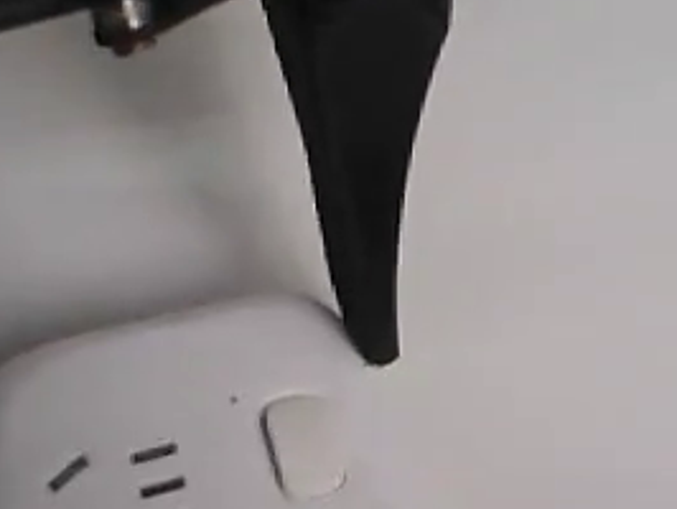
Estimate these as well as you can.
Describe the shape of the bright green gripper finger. The gripper finger is black, not green, and it tapers to a narrow tip.
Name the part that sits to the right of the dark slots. A white rocker switch
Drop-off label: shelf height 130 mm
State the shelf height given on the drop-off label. The shelf height on the label is 130 mm.
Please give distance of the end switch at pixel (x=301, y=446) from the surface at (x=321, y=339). 2.3 cm.
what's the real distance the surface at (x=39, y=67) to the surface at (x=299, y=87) 10.2 cm.
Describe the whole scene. A white power socket unit with rounded corners, dark slots and a white switch lies on a plain pale surface. A black tapered gripper finger reaches down from the top, with its tip by the unit's upper right edge. Part of a dark bar with a metal fitting shows at the top left.
